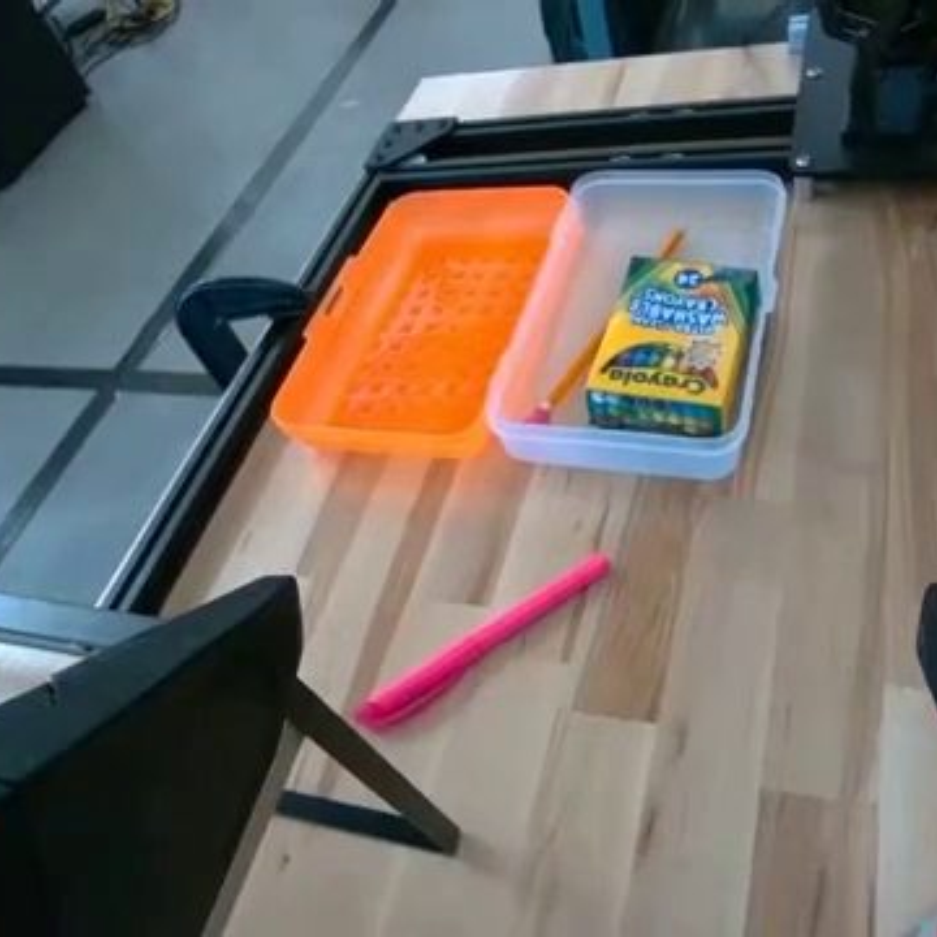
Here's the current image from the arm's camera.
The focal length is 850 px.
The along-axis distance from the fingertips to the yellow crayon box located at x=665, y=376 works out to 0.331 metres.
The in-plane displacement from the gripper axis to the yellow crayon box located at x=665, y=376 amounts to 0.047 metres right and 0.044 metres down.
